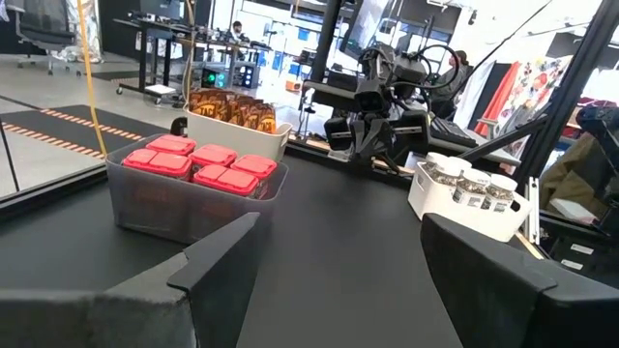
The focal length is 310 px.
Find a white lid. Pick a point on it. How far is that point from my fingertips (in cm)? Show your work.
Where the fingertips would meet: pixel (341, 232), depth: about 11.0 cm
White lid: pixel (501, 182), depth: about 57.7 cm
Forward = object depth - fingertip depth = 57.7 - 11.0 = 46.7 cm
Right of the fingertips: about 34.1 cm
Down from the fingertips: about -1.0 cm
Straight-line distance = sqrt(forward^2 + right^2 + down^2) = sqrt(46.7^2 + 34.1^2 + (-1.0)^2) = 57.8 cm
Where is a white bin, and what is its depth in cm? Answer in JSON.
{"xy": [497, 225], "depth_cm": 55.9}
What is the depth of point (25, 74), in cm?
410.0
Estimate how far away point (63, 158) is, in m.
2.297
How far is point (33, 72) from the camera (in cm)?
427.6
